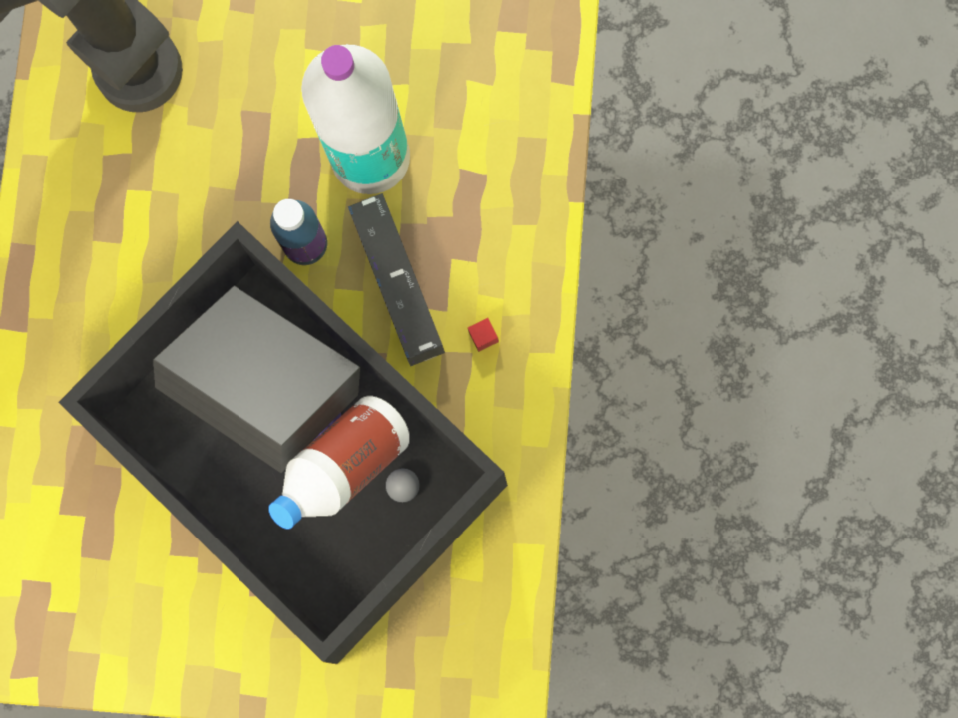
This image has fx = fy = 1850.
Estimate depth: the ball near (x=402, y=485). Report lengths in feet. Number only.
6.3
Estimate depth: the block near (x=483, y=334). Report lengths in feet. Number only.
6.5
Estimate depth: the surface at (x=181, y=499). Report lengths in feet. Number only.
6.3
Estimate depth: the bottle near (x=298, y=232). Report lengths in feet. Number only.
6.3
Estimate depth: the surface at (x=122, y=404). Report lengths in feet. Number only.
6.6
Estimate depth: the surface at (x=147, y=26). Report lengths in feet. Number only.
6.4
